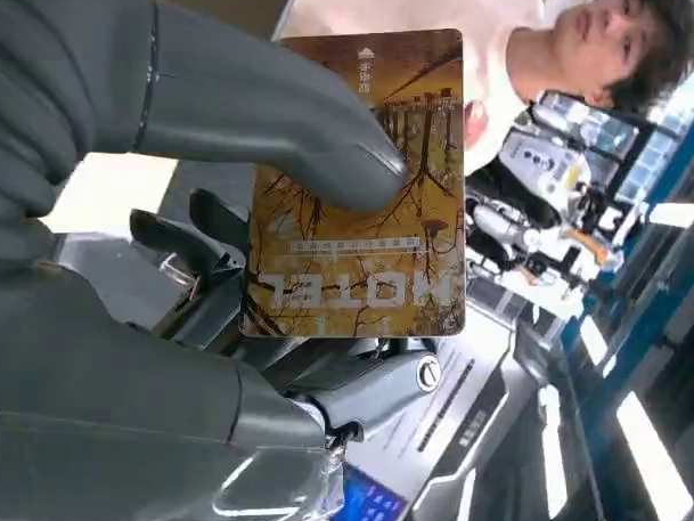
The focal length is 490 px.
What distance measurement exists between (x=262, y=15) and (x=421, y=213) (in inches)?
12.08

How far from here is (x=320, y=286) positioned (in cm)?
11.7

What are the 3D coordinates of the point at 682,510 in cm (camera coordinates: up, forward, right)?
(-115.0, 209.7, 153.8)

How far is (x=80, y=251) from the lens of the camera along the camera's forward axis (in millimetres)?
1845

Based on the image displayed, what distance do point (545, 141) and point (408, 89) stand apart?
6.886ft

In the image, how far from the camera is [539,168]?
1950 mm

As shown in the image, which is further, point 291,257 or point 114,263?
point 114,263

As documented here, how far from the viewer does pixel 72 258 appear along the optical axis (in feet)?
5.933

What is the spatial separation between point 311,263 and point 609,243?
212.3cm

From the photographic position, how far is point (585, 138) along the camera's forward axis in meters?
2.055

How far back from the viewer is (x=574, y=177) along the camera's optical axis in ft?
6.404

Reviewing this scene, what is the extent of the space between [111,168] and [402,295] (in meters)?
0.617

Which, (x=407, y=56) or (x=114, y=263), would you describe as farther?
(x=114, y=263)

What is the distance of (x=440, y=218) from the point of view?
113mm

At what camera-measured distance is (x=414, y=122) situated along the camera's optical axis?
117 mm

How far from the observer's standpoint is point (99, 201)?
647 millimetres

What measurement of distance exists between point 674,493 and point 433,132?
2896 mm

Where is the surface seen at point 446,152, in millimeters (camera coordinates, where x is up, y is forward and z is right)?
(25, 114, 23)

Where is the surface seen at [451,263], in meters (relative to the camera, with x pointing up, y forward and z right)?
(-0.001, 0.111, 0.024)
